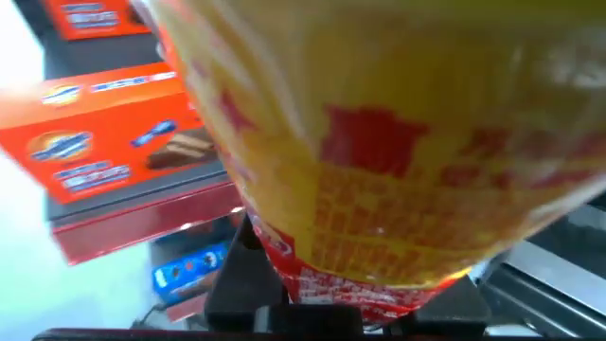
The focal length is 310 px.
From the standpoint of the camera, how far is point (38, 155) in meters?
0.220

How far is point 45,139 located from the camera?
0.702 ft
